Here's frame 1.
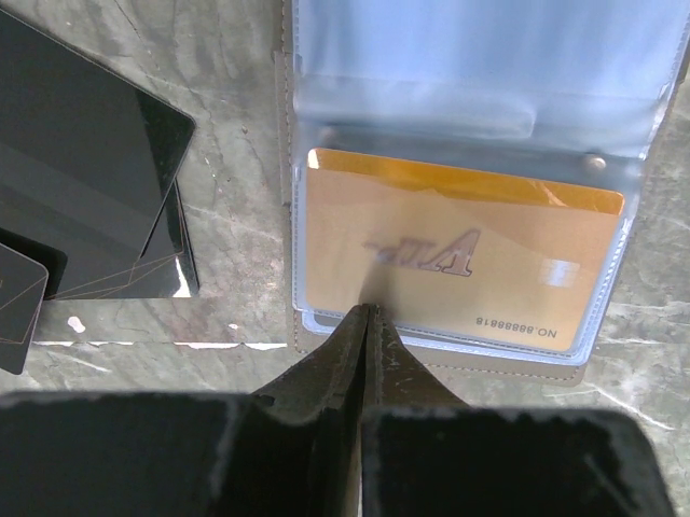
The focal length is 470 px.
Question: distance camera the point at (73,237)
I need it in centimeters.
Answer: Maybe 15.9cm.

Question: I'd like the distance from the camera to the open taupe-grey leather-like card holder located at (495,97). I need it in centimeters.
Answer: That's 11.7cm.

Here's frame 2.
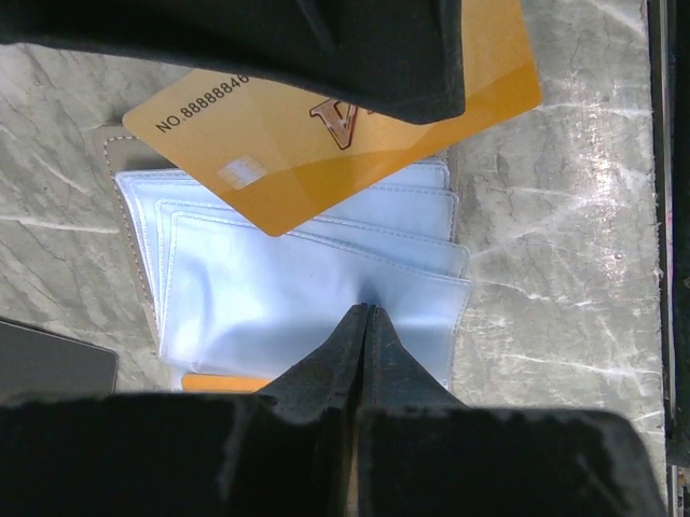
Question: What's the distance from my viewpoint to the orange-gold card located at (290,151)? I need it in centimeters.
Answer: Somewhere near 11.7cm.

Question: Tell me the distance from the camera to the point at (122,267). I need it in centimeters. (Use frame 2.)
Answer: 16.4cm or so.

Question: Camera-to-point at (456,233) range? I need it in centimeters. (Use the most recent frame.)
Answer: That's 14.2cm.

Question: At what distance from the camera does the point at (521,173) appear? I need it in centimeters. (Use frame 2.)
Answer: It's 13.2cm away.

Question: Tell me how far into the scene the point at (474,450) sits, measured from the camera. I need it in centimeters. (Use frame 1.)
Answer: It's about 3.1cm away.

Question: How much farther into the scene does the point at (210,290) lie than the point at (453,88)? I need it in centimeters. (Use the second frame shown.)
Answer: It's 6.0cm deeper.

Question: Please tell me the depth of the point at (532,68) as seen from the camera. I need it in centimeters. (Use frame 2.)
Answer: It's 10.6cm away.

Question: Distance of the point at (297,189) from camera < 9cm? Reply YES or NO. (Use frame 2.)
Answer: NO

